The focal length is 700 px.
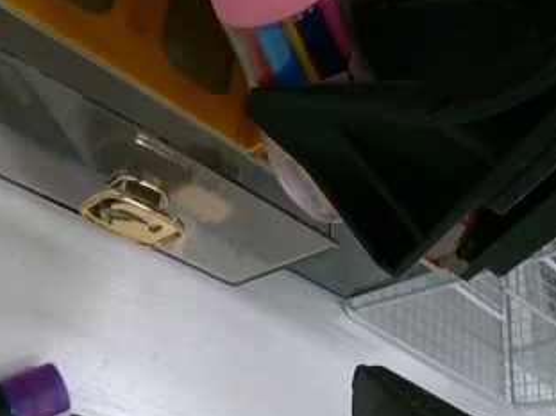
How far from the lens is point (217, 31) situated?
382mm

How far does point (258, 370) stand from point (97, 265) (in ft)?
0.419

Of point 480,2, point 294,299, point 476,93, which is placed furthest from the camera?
point 294,299

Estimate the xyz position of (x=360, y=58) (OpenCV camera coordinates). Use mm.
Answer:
(27, -50, 254)

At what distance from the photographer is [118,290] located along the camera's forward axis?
1.264 feet

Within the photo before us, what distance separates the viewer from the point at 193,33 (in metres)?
0.369

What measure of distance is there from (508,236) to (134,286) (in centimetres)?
23.7

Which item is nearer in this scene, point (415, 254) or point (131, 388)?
point (415, 254)

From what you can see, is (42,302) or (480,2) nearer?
(480,2)

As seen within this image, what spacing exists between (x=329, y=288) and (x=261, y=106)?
0.922 feet

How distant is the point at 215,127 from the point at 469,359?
36.3 centimetres

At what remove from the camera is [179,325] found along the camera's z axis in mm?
407

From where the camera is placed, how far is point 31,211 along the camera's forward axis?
1.192ft

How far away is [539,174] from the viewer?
0.598ft

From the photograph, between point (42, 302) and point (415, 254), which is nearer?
point (415, 254)

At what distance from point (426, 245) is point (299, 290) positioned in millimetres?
280

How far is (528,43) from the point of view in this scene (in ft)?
0.785

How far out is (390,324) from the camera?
0.553 meters

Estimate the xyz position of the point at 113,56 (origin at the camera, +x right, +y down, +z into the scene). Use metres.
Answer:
(-0.076, -0.070, 0.327)

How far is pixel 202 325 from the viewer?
420 millimetres

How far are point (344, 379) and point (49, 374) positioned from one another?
23.8 cm

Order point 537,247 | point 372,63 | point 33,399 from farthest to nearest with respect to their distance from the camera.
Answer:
point 33,399, point 372,63, point 537,247

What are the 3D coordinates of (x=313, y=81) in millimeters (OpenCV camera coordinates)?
(11, -41, 240)
